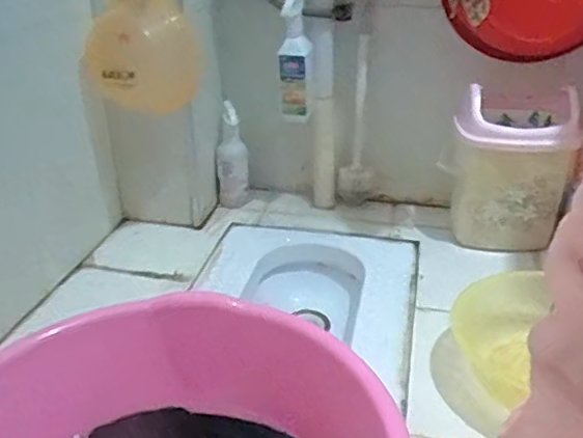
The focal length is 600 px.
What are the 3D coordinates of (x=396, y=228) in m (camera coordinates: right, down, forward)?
(0.235, 0.022, 1.338)

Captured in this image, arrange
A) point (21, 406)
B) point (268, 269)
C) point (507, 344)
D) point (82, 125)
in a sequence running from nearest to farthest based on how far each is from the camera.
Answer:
point (21, 406), point (507, 344), point (82, 125), point (268, 269)

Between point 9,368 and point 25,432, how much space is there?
8.4 cm

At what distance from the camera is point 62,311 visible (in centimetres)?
102.7

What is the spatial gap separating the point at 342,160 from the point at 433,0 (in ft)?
1.222

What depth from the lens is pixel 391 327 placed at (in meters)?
1.028

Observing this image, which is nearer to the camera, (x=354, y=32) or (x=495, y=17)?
(x=495, y=17)

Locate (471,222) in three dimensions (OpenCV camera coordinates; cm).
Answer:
(36.6, 0.7, 121.8)

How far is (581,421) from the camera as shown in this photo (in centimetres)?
22.2

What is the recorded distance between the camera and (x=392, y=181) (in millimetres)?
1381

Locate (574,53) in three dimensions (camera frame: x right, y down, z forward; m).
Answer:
(0.564, -0.330, 1.197)

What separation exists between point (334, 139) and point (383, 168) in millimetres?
149

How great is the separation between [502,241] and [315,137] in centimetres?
44.2

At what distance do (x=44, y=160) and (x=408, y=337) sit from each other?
771 mm

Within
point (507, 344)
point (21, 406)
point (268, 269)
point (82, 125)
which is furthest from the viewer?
point (268, 269)

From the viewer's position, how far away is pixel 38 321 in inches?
39.81

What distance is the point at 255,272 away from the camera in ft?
4.032

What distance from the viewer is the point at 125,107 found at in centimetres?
108.5

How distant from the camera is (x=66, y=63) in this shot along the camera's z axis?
0.890 m

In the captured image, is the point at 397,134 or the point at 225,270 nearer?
the point at 225,270

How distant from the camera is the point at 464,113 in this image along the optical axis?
3.747 feet

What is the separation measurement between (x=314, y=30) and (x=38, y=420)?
2.630ft

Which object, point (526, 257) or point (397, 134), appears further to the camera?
point (397, 134)
